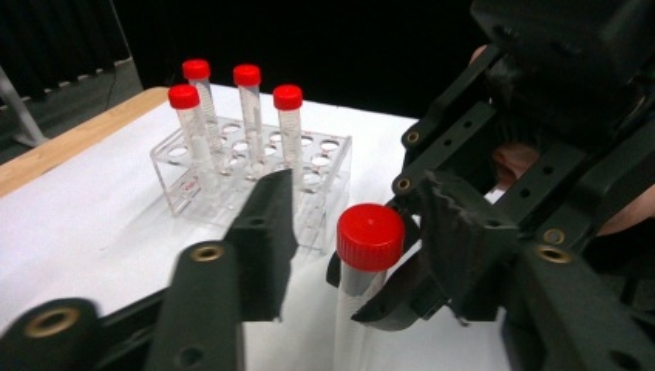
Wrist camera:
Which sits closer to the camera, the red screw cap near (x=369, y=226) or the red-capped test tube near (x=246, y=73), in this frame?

red screw cap

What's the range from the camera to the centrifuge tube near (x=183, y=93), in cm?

24.0

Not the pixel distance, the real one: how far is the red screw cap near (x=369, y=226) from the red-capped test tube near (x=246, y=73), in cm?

21.3

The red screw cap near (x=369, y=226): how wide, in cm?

1.9

